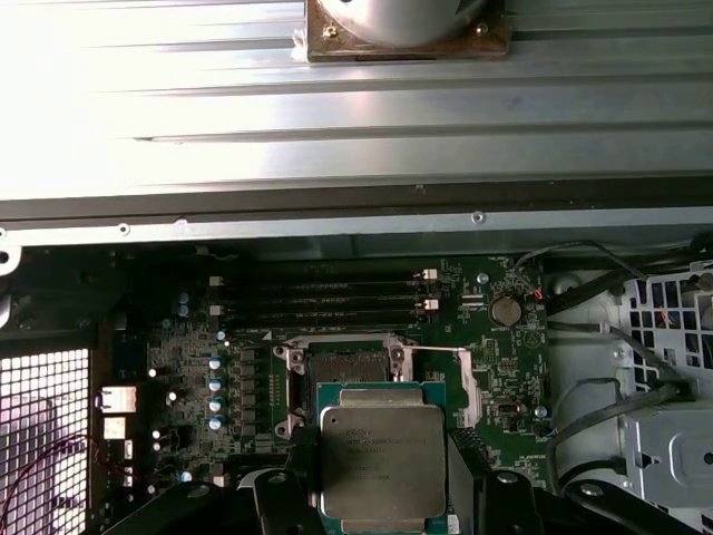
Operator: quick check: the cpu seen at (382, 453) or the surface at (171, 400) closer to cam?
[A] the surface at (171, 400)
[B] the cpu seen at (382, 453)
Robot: [B]
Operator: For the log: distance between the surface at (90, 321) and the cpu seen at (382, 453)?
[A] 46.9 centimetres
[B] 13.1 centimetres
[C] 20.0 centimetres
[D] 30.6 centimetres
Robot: [C]
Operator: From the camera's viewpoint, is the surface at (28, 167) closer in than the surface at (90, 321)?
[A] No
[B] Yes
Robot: [A]
